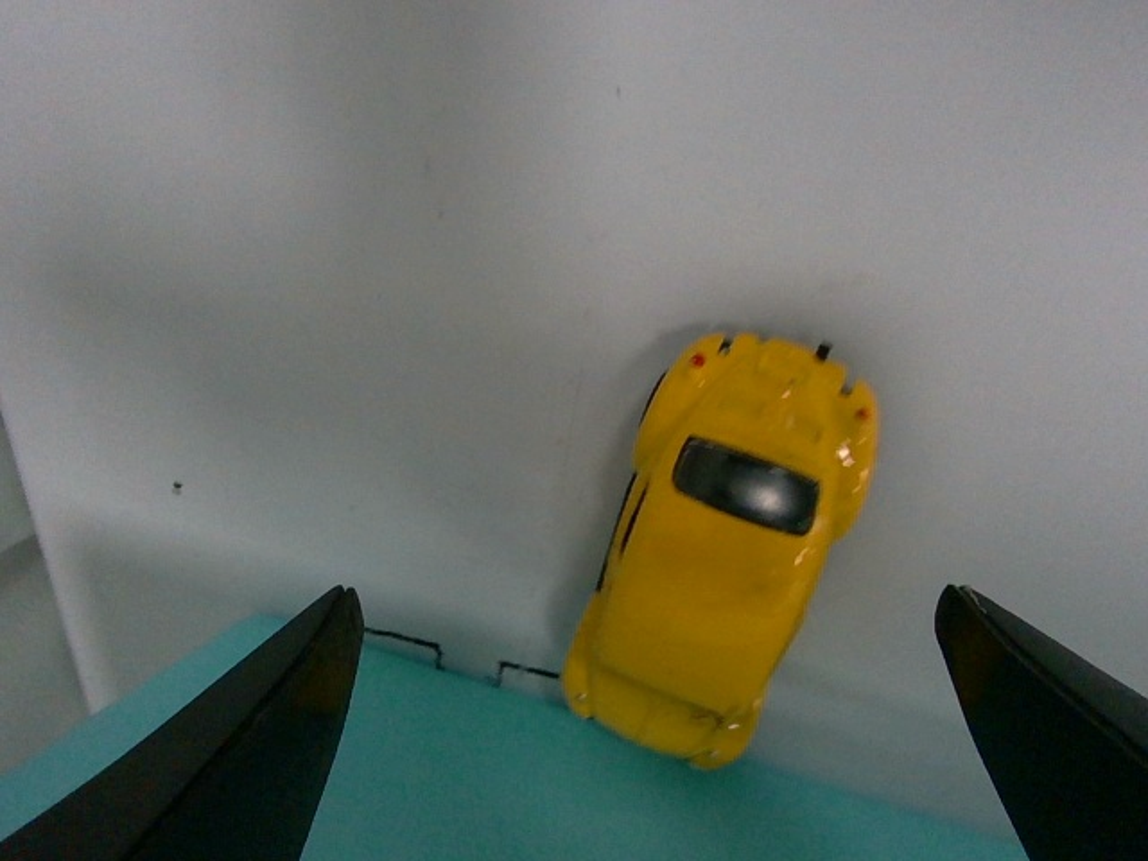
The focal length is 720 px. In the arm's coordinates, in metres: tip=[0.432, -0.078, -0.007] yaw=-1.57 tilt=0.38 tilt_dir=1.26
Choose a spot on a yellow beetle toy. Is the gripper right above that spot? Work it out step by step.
Yellow beetle toy: at (727, 558)
Going straight down, the gripper lands at: (679, 504)
Gap right in the image ≈ 0.010 m
Gap up in the image ≈ -0.007 m
Image right, in the arm's axes = (cos(yaw), sin(yaw)) = (cos(-1.57), sin(-1.57)) = (0.001, -1.000)
Image up, in the arm's axes = (-sin(yaw), cos(yaw)) = (1.000, 0.001)
Move = gap right × image right + gap up × image up = 0.010 × (0.001, -1.000) + (-0.007) × (1.000, 0.001) = (-0.007, -0.010) m
New position = tip + move = (0.432, -0.078) + (-0.007, -0.010) = (0.425, -0.088) m
Length of the move = √((-0.007)² + (-0.010)²) = 0.012 m
Lined up (within 0.02 m)? 0.012 < 0.02, so yes
